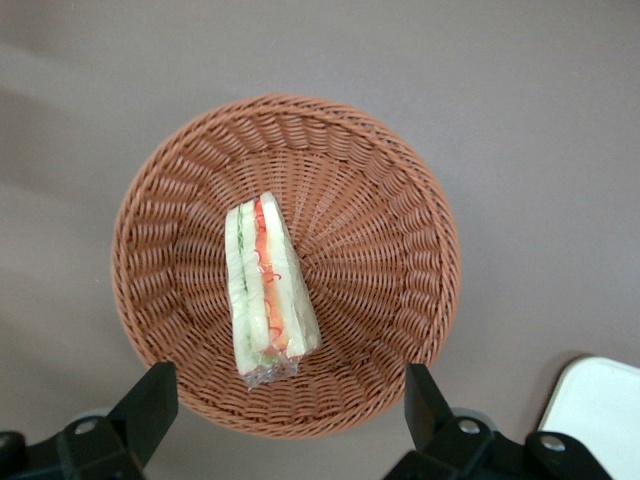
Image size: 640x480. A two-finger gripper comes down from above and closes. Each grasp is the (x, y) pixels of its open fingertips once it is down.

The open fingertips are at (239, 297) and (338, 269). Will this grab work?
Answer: No

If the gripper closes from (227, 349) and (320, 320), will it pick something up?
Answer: Yes

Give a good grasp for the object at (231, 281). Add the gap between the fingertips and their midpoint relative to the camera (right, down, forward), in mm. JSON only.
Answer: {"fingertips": [[211, 317], [314, 288]], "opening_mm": 80, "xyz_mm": [-44, 42, 285]}

